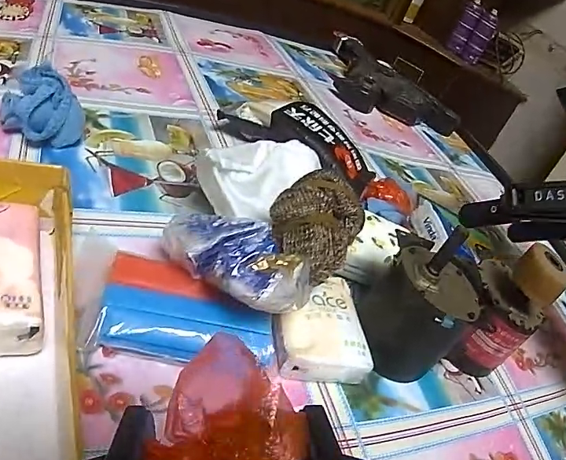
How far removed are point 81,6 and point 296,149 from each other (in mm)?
397

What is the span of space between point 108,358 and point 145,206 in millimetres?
114

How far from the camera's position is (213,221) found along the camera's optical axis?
237 millimetres

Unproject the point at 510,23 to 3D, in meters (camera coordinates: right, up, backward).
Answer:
(0.889, 0.811, -1.611)

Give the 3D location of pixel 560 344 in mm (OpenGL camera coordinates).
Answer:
(253, -93, -377)

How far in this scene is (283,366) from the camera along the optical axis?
229mm

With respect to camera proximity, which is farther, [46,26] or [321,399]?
[46,26]

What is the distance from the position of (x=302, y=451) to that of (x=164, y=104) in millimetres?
351

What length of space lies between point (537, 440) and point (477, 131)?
64.82 inches

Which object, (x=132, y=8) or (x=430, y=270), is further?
(x=132, y=8)

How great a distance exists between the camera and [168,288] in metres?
0.223

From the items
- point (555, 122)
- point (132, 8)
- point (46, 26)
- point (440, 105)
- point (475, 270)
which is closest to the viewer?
point (475, 270)

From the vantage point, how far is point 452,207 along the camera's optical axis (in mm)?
475

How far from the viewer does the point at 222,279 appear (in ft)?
0.689

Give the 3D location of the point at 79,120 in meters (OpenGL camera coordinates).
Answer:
(-0.134, 0.076, -0.299)

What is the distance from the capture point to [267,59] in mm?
589

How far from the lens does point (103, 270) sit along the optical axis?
0.235 meters

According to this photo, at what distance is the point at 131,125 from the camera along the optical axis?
35.3cm

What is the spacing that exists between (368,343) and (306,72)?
437 millimetres

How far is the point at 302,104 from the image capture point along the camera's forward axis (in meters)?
0.392

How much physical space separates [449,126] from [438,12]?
120.0cm

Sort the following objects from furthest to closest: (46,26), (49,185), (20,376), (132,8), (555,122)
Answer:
(555,122) > (132,8) > (46,26) > (49,185) > (20,376)

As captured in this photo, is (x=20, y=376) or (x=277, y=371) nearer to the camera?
(x=20, y=376)
